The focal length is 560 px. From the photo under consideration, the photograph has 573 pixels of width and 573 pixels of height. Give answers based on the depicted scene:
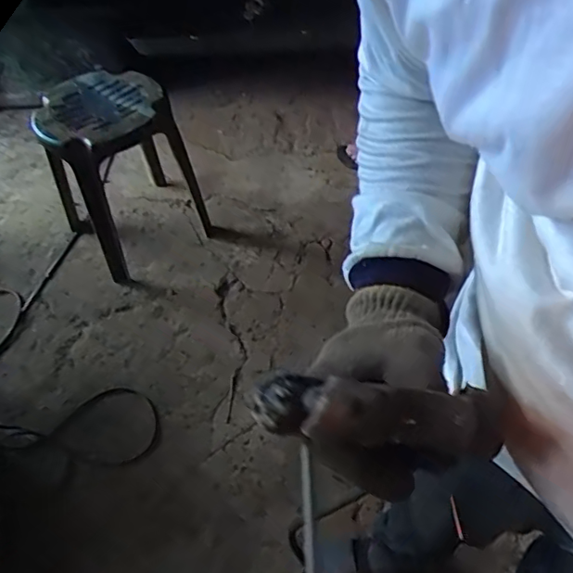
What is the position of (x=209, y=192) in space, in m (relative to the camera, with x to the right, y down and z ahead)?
(-0.235, -0.285, 1.709)

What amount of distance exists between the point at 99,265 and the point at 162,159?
41.1 centimetres

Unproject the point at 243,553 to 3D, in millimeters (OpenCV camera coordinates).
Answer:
(-86, 531, 1123)

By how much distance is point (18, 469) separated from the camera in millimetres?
1115

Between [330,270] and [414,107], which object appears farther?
[330,270]

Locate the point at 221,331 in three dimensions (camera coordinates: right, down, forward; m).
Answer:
(-0.167, 0.115, 1.441)

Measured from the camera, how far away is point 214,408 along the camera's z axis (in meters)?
1.297

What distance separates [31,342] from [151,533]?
23.12 inches

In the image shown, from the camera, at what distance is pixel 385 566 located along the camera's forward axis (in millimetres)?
1043

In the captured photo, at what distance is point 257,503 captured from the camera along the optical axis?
3.899 ft

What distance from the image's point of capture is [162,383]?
134.1 cm

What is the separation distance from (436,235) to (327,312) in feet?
3.503

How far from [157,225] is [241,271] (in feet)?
1.077

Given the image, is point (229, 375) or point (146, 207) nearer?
point (229, 375)

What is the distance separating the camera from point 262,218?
67.70 inches

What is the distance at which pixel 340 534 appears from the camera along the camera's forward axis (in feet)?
3.454

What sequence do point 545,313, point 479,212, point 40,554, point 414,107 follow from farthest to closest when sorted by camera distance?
point 40,554
point 414,107
point 479,212
point 545,313

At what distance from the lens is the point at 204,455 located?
1231 mm

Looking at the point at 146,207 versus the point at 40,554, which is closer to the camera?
the point at 40,554

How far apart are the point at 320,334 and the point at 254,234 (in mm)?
414

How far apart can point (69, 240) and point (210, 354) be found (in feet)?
1.997

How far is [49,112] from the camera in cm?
129.8

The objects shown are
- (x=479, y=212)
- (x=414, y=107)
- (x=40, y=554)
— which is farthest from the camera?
(x=40, y=554)
